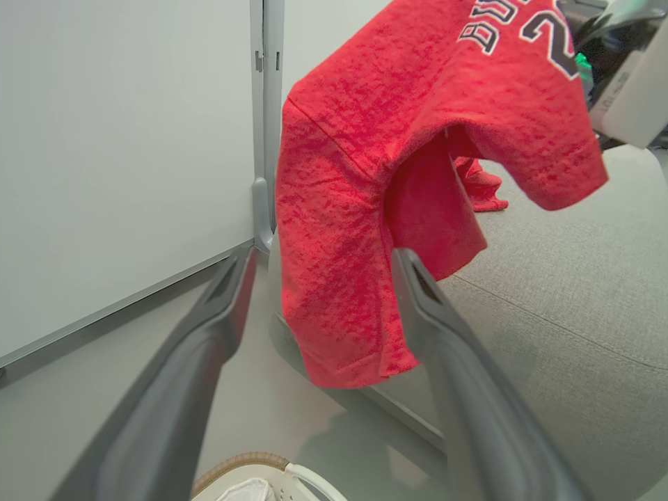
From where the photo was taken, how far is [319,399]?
1.961 ft

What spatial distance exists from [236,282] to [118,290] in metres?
0.657

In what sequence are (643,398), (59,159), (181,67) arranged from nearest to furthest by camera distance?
(643,398) → (59,159) → (181,67)

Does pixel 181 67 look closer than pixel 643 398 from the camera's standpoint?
No

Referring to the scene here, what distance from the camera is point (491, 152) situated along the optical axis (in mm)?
137

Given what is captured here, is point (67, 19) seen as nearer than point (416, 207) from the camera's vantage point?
No

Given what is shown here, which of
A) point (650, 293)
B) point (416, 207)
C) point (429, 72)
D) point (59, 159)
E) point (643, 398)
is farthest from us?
point (59, 159)

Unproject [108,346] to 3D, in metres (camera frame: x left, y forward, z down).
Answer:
(0.435, 0.624, 0.187)

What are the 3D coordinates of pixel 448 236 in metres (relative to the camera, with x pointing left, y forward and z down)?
(-0.062, 0.188, -0.008)

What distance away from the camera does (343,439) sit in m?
0.548

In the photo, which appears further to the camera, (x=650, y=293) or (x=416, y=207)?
(x=650, y=293)

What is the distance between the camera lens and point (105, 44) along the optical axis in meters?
0.435

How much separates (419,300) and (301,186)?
0.400 ft

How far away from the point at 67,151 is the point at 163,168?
0.153 meters

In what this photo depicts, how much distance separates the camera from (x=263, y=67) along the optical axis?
66.8 centimetres

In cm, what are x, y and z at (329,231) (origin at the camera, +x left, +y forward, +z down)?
(0.2, 19.1, -1.1)

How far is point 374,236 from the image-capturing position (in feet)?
0.613

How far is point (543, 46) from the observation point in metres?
0.130

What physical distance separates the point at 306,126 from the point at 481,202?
35.9 cm

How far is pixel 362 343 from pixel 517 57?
170 millimetres

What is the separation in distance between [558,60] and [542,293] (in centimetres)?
30.2

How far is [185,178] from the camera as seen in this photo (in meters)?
0.630

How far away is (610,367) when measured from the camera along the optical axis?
33.1cm
